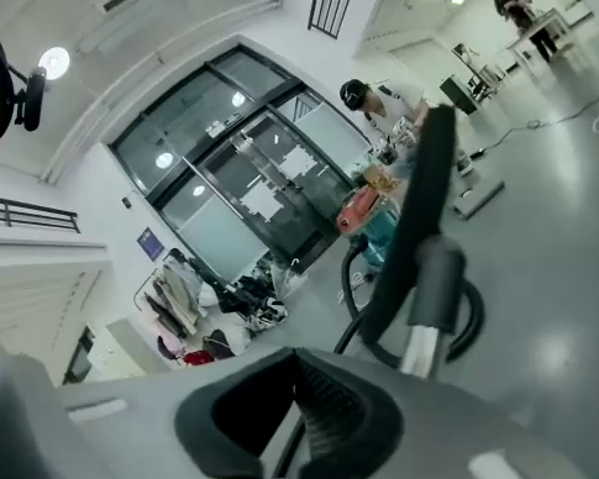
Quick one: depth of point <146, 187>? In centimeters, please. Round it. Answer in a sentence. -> It's roughly 267 centimeters from the lens.
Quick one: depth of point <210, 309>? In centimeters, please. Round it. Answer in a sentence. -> It's roughly 202 centimeters from the lens.
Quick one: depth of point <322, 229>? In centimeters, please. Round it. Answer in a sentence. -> It's roughly 292 centimeters from the lens.
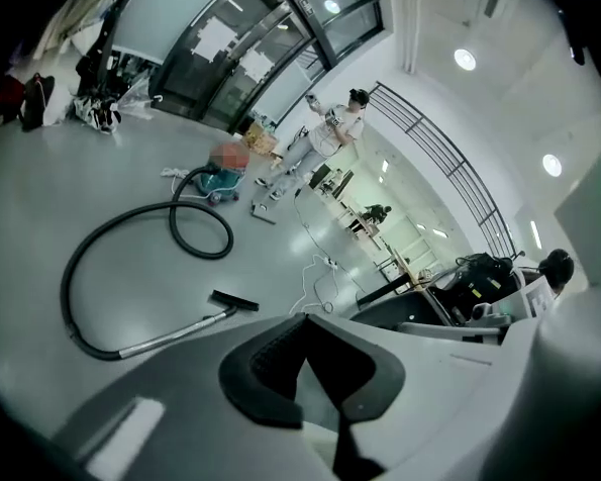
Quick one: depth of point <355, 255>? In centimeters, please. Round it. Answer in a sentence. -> It's roughly 303 centimeters from the lens.
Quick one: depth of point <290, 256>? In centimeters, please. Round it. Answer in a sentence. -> It's roughly 142 centimeters from the lens.
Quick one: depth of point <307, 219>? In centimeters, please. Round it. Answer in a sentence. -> It's roughly 240 centimeters from the lens.
